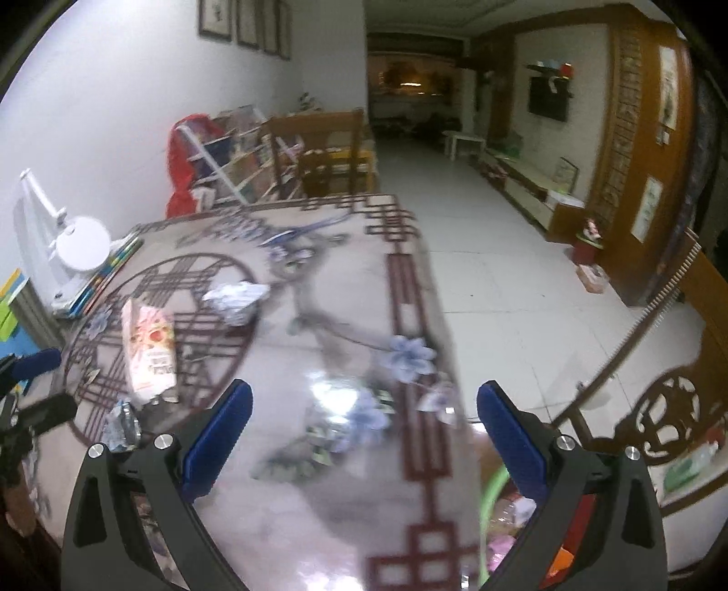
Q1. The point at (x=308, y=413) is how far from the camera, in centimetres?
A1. 26.3 cm

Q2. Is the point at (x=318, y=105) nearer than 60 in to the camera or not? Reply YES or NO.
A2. NO

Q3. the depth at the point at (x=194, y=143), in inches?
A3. 33.2 in

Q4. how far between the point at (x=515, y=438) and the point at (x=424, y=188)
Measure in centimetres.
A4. 303.2 cm

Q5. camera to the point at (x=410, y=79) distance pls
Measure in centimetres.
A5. 385.2 cm

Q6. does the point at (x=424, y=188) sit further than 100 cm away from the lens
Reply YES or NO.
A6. YES

